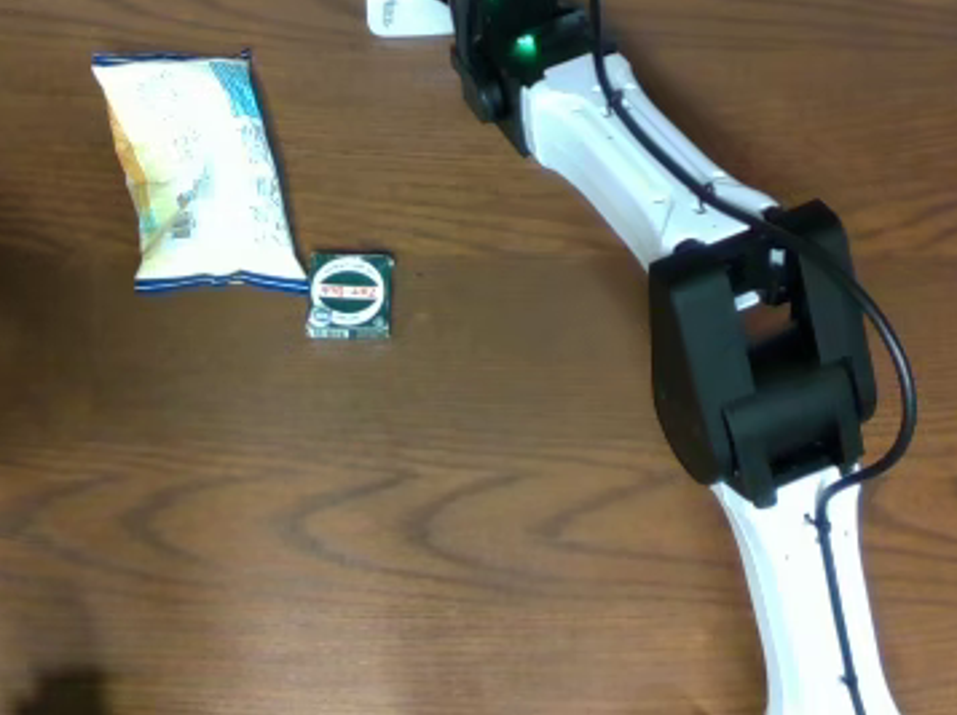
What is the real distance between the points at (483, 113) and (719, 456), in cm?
26.6
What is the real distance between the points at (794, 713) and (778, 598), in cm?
8.3
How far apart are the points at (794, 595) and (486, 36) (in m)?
0.373
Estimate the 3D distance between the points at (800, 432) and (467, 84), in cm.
29.5
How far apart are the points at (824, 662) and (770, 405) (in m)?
0.159
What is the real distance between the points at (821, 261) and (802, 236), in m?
0.014
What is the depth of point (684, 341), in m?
0.574
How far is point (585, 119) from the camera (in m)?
0.674
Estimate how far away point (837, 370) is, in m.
0.596
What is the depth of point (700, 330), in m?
0.568
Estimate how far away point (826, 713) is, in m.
0.660
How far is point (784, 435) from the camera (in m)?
0.594
